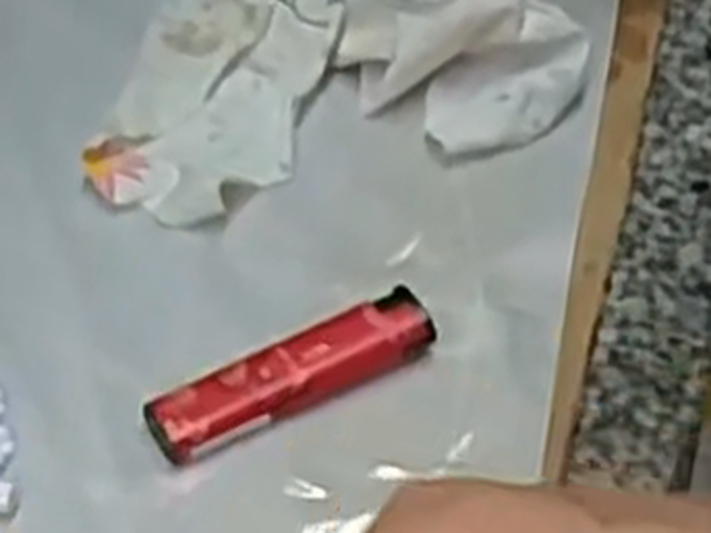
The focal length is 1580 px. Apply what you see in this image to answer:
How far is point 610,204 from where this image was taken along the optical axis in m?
0.461

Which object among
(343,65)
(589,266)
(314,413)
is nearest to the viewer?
(314,413)

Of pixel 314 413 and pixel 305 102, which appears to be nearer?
pixel 314 413

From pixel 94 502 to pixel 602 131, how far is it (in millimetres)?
200

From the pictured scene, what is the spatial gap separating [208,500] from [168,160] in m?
0.123

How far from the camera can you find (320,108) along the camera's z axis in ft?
1.574

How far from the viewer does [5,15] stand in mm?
528

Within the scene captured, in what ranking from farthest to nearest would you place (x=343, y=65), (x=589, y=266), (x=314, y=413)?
(x=343, y=65) → (x=589, y=266) → (x=314, y=413)

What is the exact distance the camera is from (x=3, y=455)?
38.2 centimetres

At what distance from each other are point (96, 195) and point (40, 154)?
35 millimetres

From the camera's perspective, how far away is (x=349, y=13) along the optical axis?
0.486m

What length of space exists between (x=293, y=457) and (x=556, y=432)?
0.217 feet

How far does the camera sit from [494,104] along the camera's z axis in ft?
1.543

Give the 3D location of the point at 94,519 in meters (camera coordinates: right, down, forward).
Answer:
(-0.062, 0.060, 0.371)

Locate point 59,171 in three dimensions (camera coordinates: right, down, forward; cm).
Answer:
(-8.8, -2.8, 46.7)

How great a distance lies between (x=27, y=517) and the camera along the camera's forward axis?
0.372 metres

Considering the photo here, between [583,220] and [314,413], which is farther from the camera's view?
[583,220]

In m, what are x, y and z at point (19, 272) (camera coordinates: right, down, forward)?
(-0.093, 0.002, 0.437)

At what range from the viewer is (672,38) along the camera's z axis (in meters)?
0.521

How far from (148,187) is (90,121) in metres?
0.043

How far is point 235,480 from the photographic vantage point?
37.3 cm

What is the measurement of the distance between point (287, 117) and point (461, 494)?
0.823 feet
